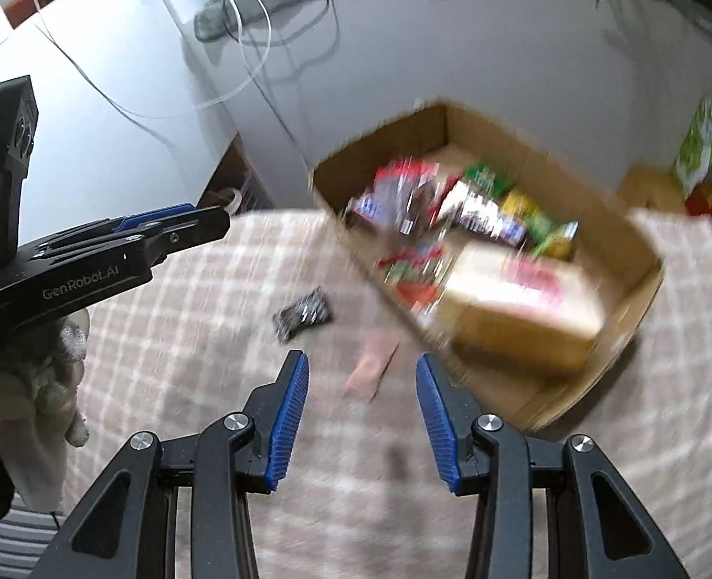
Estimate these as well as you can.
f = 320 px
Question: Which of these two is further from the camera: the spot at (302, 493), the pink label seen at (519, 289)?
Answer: The spot at (302, 493)

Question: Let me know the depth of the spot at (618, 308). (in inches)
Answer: 7.6 inches

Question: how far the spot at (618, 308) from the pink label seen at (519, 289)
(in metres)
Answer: 0.117 metres

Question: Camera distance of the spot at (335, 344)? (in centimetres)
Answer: 25.1 centimetres

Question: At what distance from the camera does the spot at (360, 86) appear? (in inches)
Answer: 21.3 inches

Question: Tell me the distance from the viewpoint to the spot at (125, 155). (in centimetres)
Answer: 38.9 centimetres

